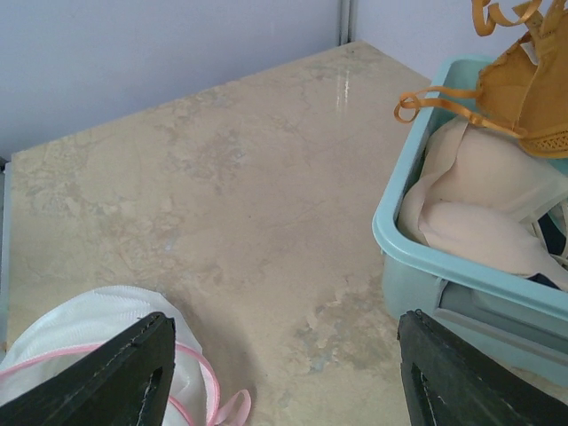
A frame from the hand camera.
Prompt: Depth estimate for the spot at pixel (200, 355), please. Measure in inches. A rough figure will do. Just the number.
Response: 11

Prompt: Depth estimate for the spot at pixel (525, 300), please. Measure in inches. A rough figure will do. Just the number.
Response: 8

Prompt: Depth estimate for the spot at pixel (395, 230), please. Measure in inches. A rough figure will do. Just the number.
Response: 9

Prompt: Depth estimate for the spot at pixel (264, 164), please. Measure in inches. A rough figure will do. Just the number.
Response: 20

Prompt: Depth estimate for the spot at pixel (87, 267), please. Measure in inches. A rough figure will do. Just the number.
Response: 16

